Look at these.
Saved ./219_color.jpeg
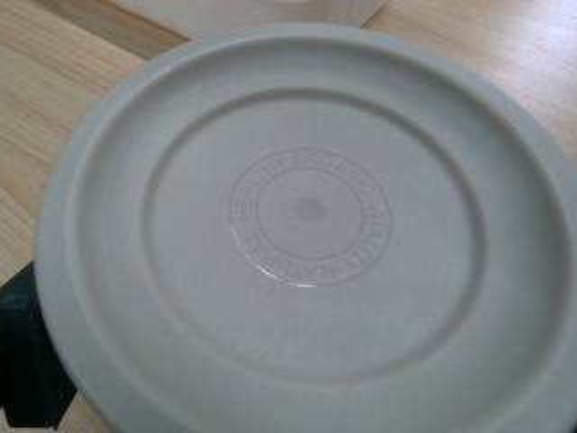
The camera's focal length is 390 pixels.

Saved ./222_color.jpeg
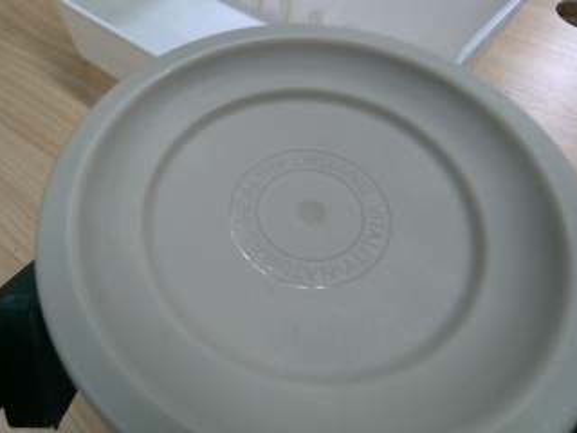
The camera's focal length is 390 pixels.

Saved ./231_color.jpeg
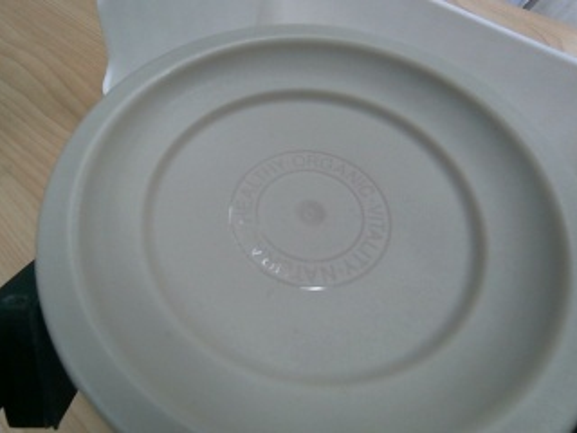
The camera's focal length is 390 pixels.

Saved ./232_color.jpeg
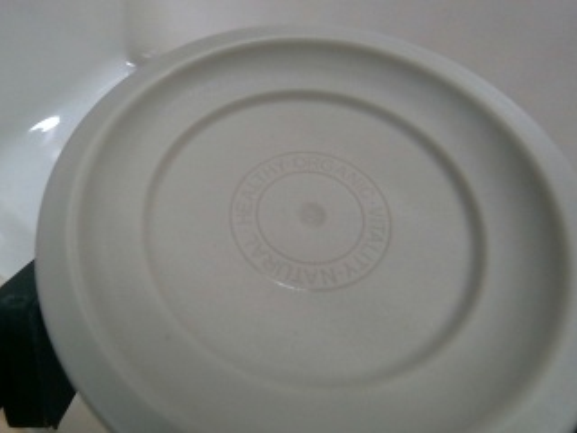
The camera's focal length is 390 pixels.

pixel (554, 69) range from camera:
0.112 m
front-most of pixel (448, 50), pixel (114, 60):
Pixel (448, 50)
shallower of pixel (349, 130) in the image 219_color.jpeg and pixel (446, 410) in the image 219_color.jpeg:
Pixel (446, 410) in the image 219_color.jpeg
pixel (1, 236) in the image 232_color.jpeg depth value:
0.137 m
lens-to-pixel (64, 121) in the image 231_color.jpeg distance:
0.254 m
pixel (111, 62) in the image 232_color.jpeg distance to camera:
0.180 m
